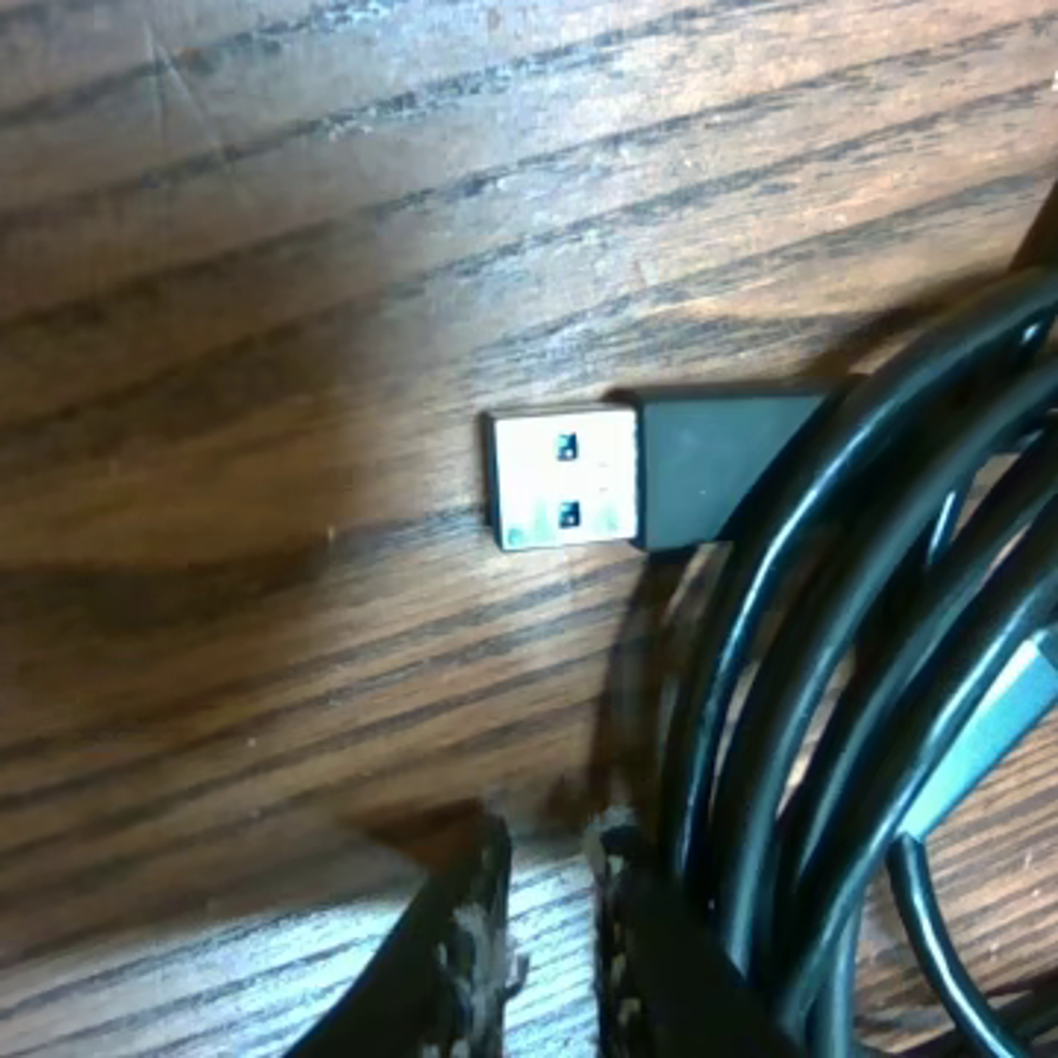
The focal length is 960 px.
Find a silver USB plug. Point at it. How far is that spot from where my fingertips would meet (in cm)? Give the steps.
Where the fingertips would meet: at (556, 869), depth ≈ 9.5 cm
Silver USB plug: at (559, 451), depth ≈ 8.6 cm
Forward = object depth − fingertip depth = 8.6 − 9.5 = -0.9 cm
Right of the fingertips ≈ 0.0 cm
Down from the fingertips ≈ -4.1 cm
Total distance = √(forward² + right² + down²) = √((-0.9)² + 0.0² + (-4.1)²) = 4.2 cm
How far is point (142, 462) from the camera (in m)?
0.077
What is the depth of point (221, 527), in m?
0.080
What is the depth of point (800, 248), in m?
0.091
